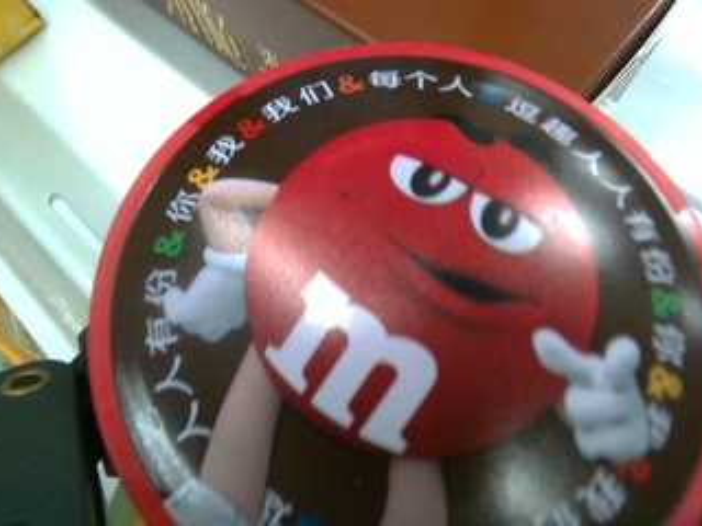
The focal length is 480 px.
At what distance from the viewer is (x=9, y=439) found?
0.182 feet

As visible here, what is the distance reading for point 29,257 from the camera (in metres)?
0.14

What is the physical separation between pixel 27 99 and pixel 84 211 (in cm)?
5.1

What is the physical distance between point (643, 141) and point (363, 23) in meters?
0.10

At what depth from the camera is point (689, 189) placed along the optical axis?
131 mm

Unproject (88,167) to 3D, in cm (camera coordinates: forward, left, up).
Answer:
(14.9, 8.3, 3.0)

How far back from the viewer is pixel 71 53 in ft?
0.54

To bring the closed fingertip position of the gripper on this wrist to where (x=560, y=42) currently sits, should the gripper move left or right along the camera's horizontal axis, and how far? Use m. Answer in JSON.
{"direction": "right", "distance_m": 0.029}

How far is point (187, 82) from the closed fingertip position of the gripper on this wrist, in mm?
99

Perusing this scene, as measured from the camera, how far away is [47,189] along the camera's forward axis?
0.15m

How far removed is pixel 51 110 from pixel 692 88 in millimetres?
201

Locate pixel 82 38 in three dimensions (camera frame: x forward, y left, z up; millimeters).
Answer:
(165, 95, 79)

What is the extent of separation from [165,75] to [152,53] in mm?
11

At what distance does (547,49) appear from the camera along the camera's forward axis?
0.267 feet

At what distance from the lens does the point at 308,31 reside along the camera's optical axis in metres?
0.10

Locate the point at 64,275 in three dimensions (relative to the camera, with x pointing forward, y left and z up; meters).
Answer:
(0.137, 0.083, -0.004)

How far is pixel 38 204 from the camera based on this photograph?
146mm

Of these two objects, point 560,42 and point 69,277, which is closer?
point 560,42

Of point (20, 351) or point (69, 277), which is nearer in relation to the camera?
point (20, 351)

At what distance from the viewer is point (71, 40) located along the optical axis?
0.17m

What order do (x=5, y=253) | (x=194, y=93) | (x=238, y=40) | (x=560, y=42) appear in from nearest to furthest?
(x=560, y=42)
(x=5, y=253)
(x=238, y=40)
(x=194, y=93)

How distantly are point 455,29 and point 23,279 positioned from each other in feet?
0.33

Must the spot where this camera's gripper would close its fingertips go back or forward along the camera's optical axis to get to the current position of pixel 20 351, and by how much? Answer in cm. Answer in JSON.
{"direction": "back", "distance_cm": 1.8}

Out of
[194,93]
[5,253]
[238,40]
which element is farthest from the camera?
[194,93]

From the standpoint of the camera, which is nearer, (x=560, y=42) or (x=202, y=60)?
(x=560, y=42)

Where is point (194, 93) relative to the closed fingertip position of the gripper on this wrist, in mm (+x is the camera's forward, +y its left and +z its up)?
(41, 58, 62)

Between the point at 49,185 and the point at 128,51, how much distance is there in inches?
2.11
